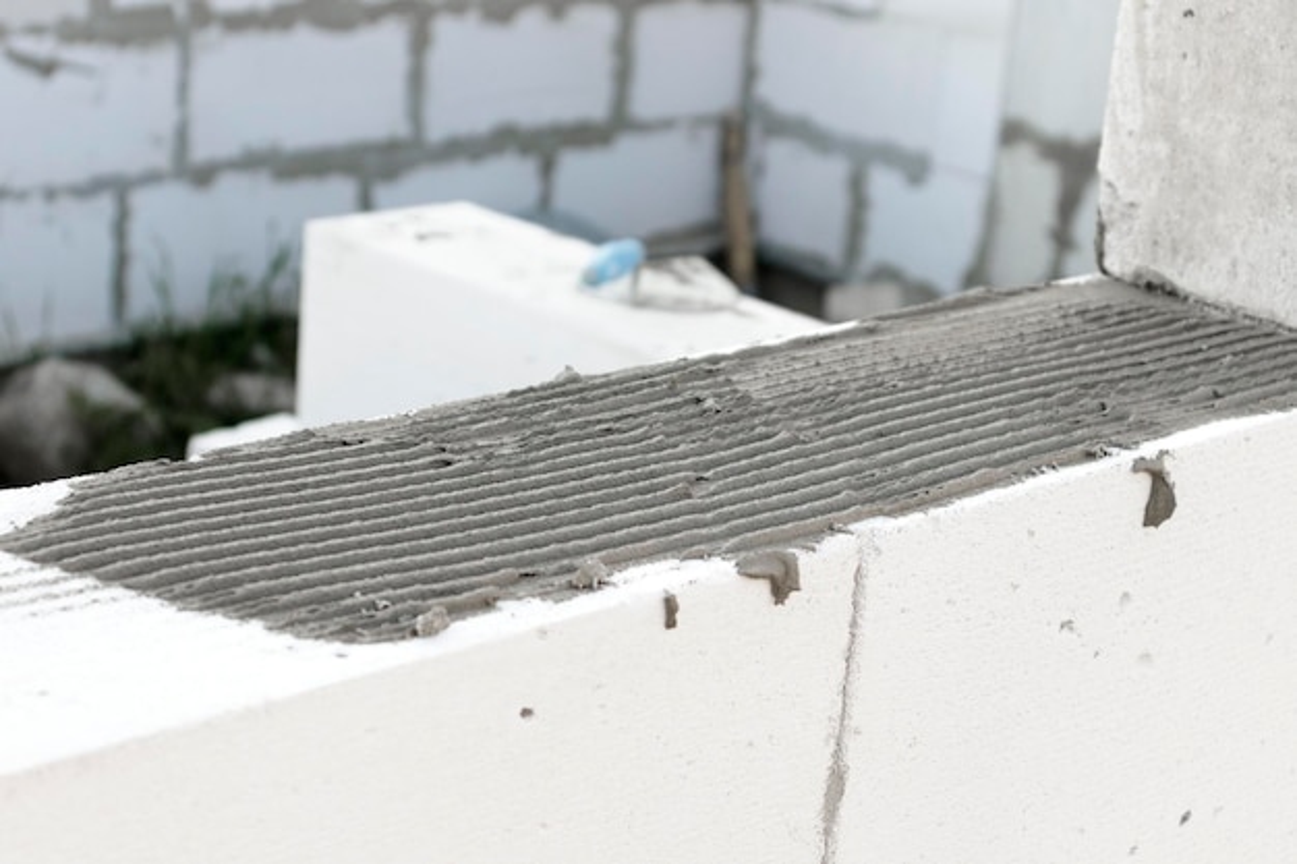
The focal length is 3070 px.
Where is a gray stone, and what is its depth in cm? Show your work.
Location: (251, 394)
Edges: (208, 392), (295, 394)
Size in the image = √((295 - 208)² + (394 - 392)²) = 87 px
Physical size ≈ 12.1 cm
Depth = focal length × physical size / size in the image = 3070 × 12.1 / 87 = 427.0 cm
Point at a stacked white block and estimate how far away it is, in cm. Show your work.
Location: (477, 311)
Edges: (303, 311), (821, 324)
Size in the image = √((821 - 303)² + (324 - 311)²) = 518 px
Physical size ≈ 55.9 cm
Depth = focal length × physical size / size in the image = 3070 × 55.9 / 518 = 331.3 cm
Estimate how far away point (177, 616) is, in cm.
217.1
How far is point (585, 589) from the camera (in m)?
2.193
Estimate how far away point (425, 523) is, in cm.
225.3
